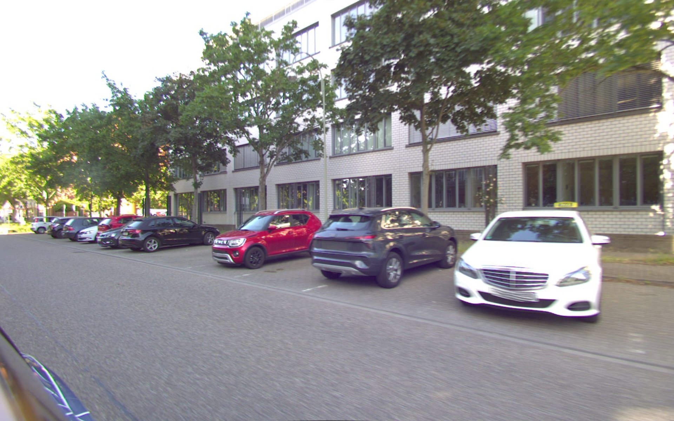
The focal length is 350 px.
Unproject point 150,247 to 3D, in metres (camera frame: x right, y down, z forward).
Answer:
(-7.40, 1.51, 14.28)

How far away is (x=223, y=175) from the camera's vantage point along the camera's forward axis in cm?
3110

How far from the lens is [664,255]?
829cm

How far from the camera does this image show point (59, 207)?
6054cm

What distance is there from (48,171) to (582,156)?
3647 centimetres

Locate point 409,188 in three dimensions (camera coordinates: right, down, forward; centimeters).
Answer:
(429, -110, 1924)

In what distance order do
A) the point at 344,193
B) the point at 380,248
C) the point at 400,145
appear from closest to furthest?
the point at 380,248 → the point at 400,145 → the point at 344,193

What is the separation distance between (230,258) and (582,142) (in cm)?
1407

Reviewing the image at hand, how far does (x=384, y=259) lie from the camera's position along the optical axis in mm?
6655

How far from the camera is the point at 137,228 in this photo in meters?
14.1

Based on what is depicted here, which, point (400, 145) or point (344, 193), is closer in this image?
point (400, 145)

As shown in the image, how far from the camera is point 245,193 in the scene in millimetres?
29404

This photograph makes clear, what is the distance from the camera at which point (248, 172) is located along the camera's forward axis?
94.0ft

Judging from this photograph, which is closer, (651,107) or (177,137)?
(651,107)

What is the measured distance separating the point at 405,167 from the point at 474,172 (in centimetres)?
354

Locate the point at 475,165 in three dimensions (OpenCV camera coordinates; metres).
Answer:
(6.85, -2.02, 16.67)

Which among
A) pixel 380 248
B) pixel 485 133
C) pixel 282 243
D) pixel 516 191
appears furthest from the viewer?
pixel 485 133

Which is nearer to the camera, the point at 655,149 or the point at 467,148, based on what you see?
the point at 655,149

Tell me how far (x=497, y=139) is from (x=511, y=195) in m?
2.59

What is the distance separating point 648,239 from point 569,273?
28.1ft

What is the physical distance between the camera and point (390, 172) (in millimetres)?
19793

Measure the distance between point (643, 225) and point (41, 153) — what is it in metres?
44.4

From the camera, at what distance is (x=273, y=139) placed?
1681cm
